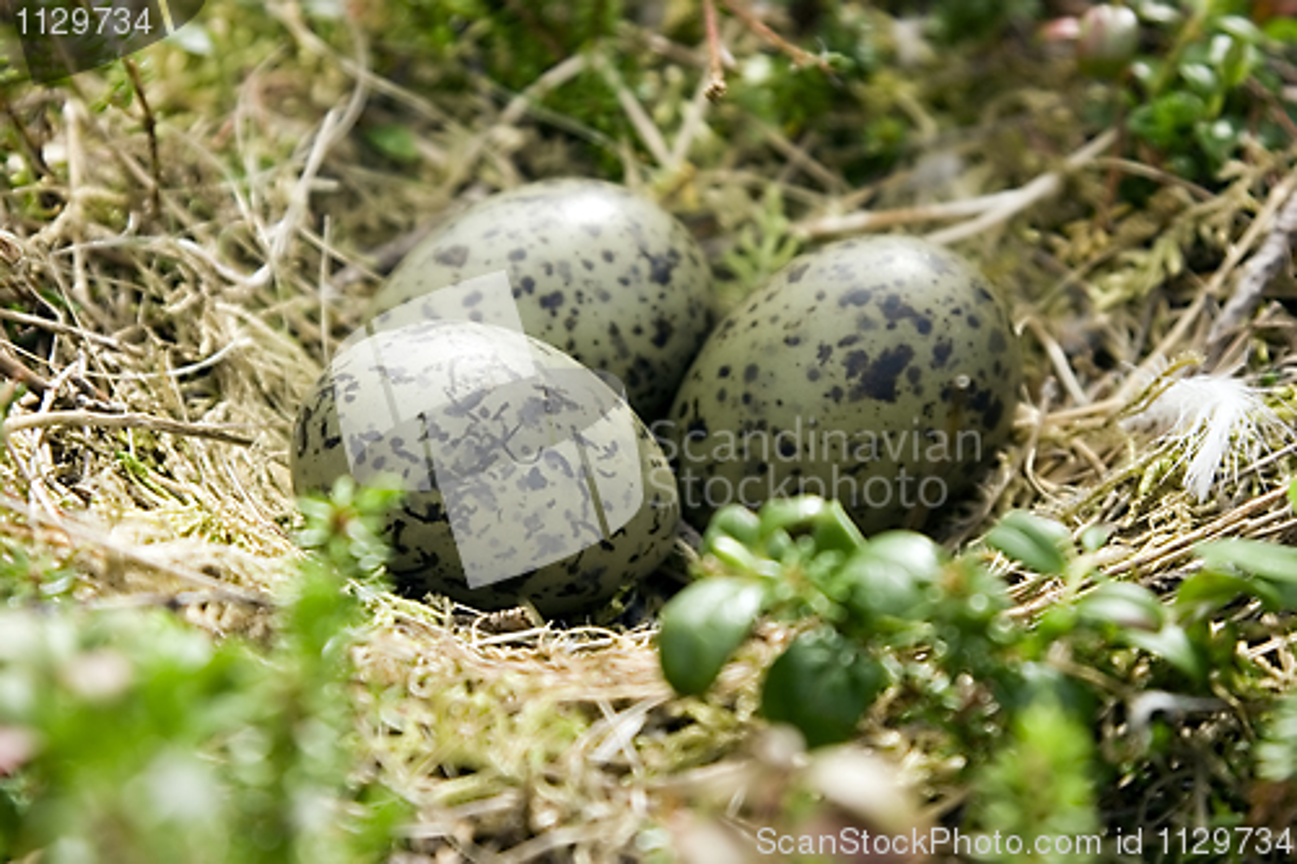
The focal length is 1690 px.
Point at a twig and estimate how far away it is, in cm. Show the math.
Location: (958, 208)
Opposite edges: (795, 234), (1111, 144)
Size in pixels = sqrt((1111 - 795)**2 + (234 - 144)**2) = 329 px
Actual size ~ 5.7 cm
Distance from the camera = focal length * actual size / size in pixels = 1690 * 5.7 / 329 = 29.3 cm
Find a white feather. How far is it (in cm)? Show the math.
Location: (1212, 426)
Opposite edges: (1124, 421), (1287, 434)
Size in pixels = sqrt((1287 - 1124)**2 + (434 - 421)**2) = 164 px
Actual size ~ 2.3 cm
Distance from the camera = focal length * actual size / size in pixels = 1690 * 2.3 / 164 = 23.7 cm
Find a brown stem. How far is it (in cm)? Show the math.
Location: (149, 131)
Opposite edges: (133, 60), (159, 214)
Size in pixels = sqrt((159 - 133)**2 + (214 - 60)**2) = 156 px
Actual size ~ 2.3 cm
Distance from the camera = focal length * actual size / size in pixels = 1690 * 2.3 / 156 = 24.9 cm
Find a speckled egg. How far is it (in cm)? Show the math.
Location: (488, 463)
Opposite edges: (322, 380), (665, 556)
Size in pixels = sqrt((665 - 322)**2 + (556 - 380)**2) = 386 px
Actual size ~ 5.2 cm
Distance from the camera = focal length * actual size / size in pixels = 1690 * 5.2 / 386 = 22.8 cm
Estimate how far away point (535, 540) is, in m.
0.23
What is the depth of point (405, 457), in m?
0.22
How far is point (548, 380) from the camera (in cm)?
23.2
